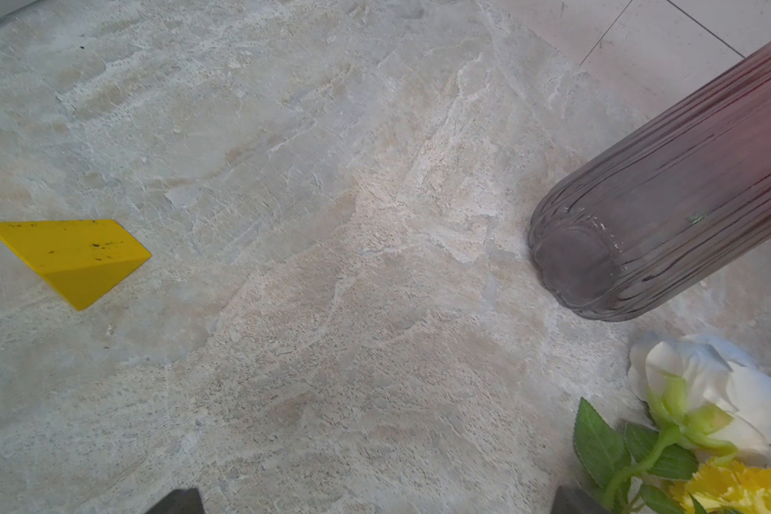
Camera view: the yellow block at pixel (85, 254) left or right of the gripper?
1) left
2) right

1

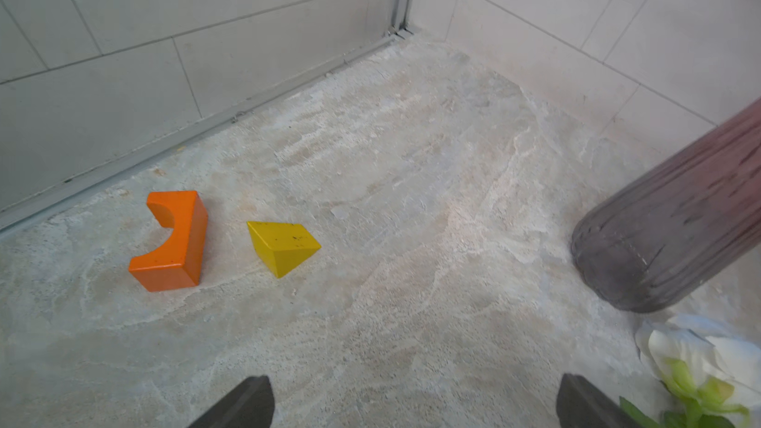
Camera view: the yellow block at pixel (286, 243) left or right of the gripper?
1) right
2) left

2

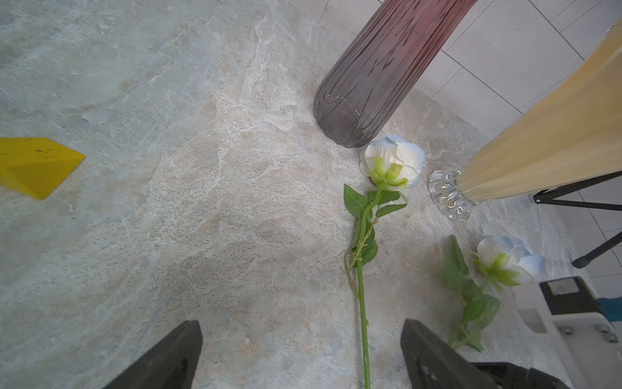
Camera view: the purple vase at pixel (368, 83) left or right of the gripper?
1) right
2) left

1

